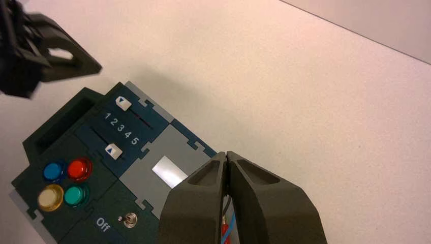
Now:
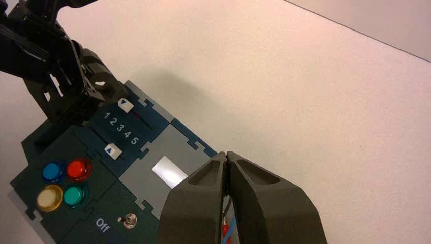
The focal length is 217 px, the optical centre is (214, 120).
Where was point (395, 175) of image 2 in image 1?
[394, 175]
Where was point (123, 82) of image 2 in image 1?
[124, 83]
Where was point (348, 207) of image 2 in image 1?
[347, 207]
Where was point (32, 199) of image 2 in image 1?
[33, 198]
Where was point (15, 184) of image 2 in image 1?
[16, 184]
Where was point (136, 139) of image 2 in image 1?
[136, 139]
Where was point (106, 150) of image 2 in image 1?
[107, 150]
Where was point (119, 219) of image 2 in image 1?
[120, 218]
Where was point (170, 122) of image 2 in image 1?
[170, 123]
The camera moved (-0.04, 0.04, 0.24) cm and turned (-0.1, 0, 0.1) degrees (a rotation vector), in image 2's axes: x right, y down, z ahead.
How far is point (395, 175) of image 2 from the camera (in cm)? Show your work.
Same point in image 1: (394, 175)
Lens distortion: small
With the camera's turn undone = (394, 175) rotated by (0.1, 0, -0.1) degrees = (394, 174)
Disparity in x = 394 − 395 = -1 px, too small to triangulate
Estimated depth ≈ 34.4 cm
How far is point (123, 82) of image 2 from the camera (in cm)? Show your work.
Same point in image 1: (124, 83)
Lens distortion: small
With the camera's turn undone = (124, 83) rotated by (0.1, 0, -0.1) degrees = (124, 83)
Disparity in x = 124 − 123 = 1 px, too small to triangulate
Estimated depth ≈ 42.9 cm
